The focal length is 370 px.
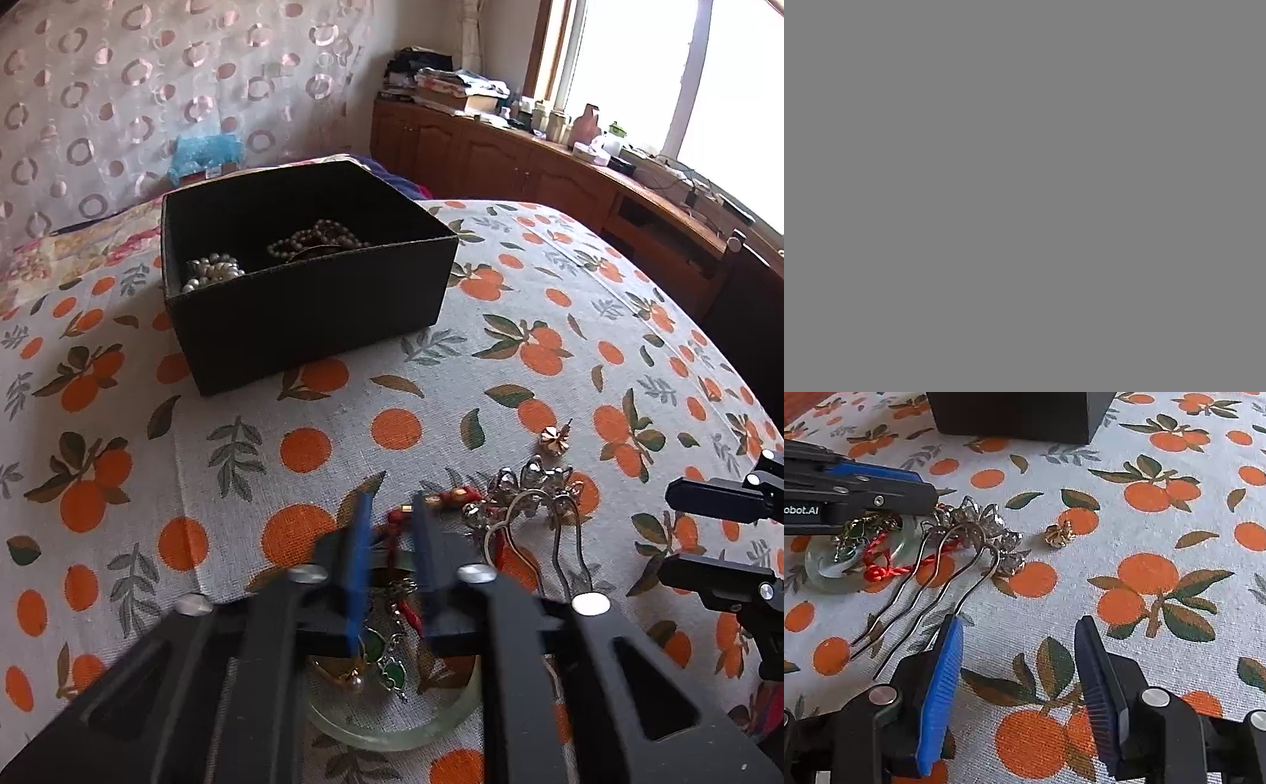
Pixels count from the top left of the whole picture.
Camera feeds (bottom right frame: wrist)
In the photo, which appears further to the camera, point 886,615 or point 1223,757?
point 886,615

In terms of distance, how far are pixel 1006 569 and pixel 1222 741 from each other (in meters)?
0.122

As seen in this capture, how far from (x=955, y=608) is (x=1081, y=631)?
0.069 meters

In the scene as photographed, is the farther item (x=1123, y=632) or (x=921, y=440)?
(x=921, y=440)

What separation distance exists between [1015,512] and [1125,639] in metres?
0.094

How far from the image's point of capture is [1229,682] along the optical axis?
0.121 metres

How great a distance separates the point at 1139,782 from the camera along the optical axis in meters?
0.107

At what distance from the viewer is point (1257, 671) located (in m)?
0.121

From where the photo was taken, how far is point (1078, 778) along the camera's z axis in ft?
0.366

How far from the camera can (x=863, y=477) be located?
157mm

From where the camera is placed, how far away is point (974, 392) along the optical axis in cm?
22.6

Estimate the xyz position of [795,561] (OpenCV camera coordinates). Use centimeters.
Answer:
(-14.5, -1.2, 20.0)

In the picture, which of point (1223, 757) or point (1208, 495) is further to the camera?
point (1208, 495)

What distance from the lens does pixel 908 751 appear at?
69 mm

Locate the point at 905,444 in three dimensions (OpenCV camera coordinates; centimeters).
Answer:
(-9.8, -11.5, 27.1)

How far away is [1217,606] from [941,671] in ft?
0.378

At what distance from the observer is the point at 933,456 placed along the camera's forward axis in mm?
249

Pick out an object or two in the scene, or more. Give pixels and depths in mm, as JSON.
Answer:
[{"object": "cloth-covered table", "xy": [1260, 612], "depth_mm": 136}, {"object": "silver flower hair fork", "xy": [962, 552], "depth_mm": 184}]
